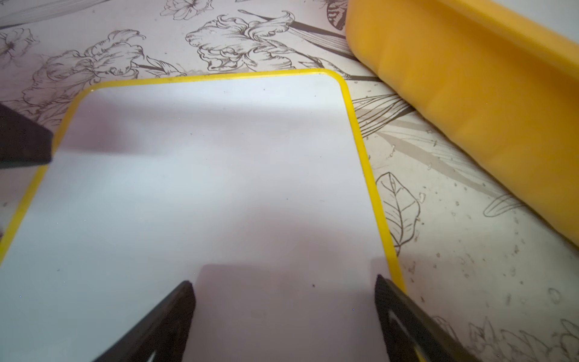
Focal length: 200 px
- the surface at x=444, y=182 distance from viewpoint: 5.1 inches.
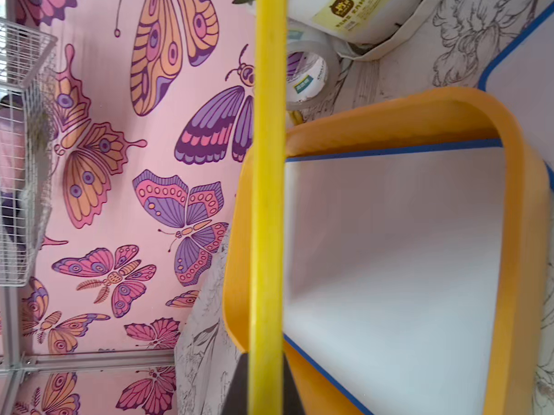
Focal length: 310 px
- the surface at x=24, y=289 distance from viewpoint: 25.2 inches.
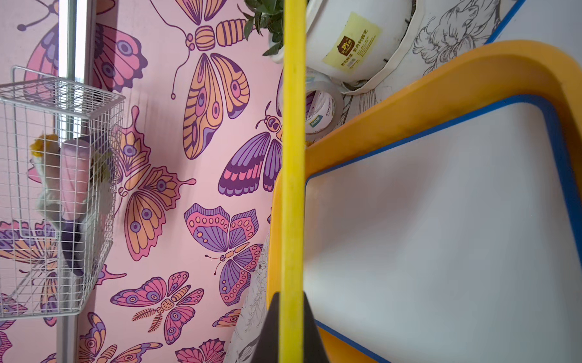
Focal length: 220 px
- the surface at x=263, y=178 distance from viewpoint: 20.5 inches.
